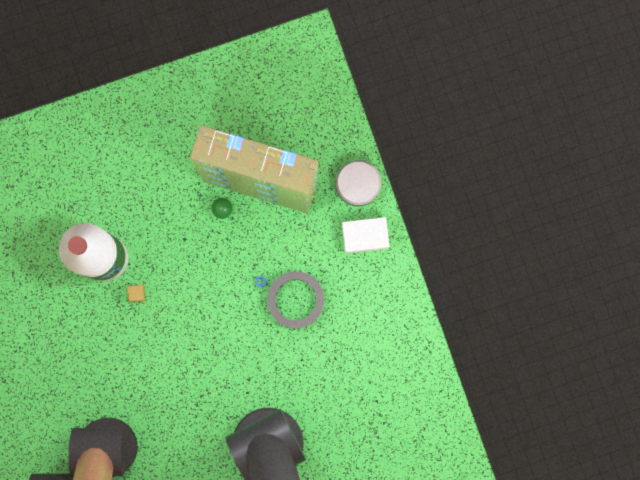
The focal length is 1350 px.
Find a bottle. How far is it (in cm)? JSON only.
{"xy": [93, 252], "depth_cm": 226.4}
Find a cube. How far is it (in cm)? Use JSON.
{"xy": [136, 293], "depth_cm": 250.2}
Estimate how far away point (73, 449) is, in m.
2.341
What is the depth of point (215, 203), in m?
2.511
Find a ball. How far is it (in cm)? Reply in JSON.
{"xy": [221, 208], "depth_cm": 250.6}
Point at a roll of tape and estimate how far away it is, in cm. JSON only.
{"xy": [282, 281], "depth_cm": 251.1}
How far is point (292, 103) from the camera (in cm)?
256.3
